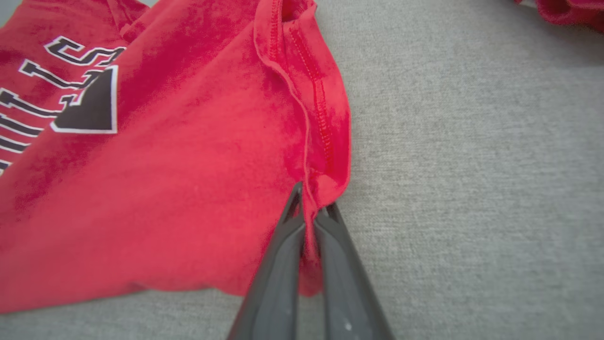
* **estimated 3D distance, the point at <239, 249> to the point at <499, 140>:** 12.6 centimeters
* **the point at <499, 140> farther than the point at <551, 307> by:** 3.2 centimeters
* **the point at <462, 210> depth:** 9.3 centimeters
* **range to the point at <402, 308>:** 8.2 centimeters
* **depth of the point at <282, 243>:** 7.2 centimeters
